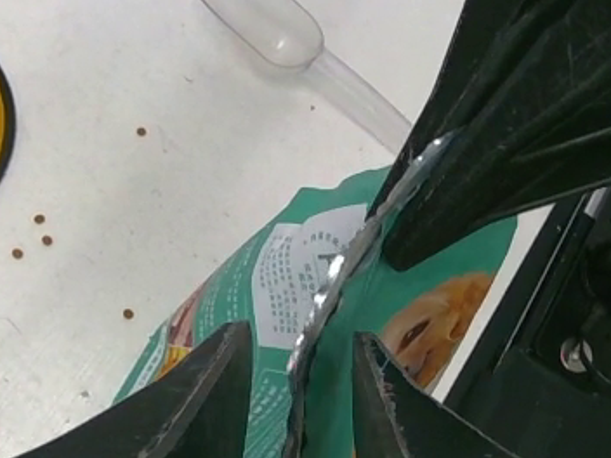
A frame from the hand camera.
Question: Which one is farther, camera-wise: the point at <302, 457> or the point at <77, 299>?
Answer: The point at <77, 299>, I'd say.

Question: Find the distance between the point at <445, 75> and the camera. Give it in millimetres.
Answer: It's roughly 157 mm from the lens.

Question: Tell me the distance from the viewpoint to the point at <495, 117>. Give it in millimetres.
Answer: Approximately 149 mm.

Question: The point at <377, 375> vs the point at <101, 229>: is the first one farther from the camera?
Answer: no

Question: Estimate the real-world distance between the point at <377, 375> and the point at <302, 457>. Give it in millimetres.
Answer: About 47 mm apart.

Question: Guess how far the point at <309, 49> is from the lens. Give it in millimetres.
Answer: It's 552 mm away.

